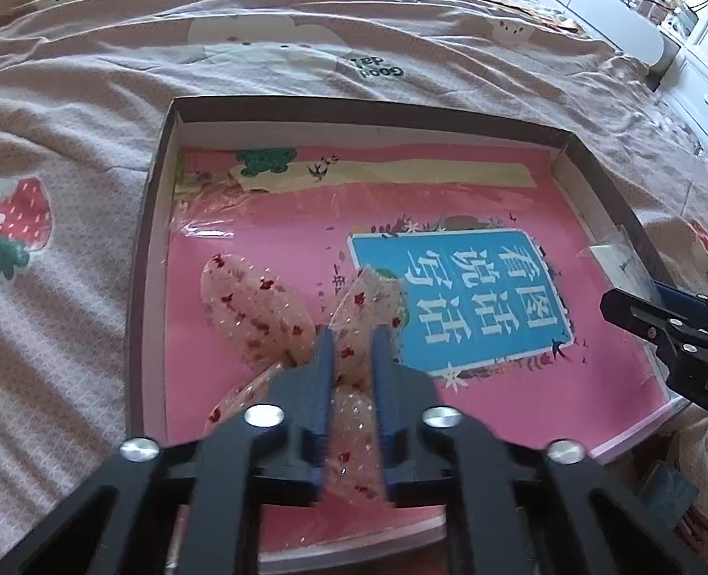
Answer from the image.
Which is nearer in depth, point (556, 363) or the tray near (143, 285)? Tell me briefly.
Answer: The closer one is the tray near (143, 285).
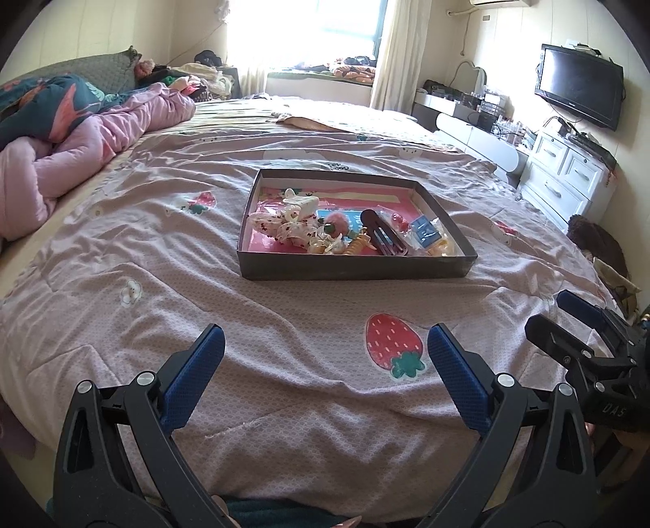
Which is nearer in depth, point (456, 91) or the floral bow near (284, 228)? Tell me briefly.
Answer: The closer one is the floral bow near (284, 228).
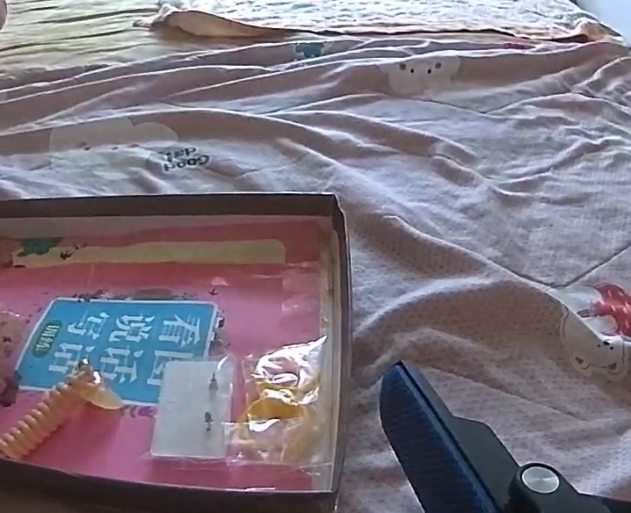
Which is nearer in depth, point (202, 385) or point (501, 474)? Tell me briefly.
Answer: The closer one is point (501, 474).
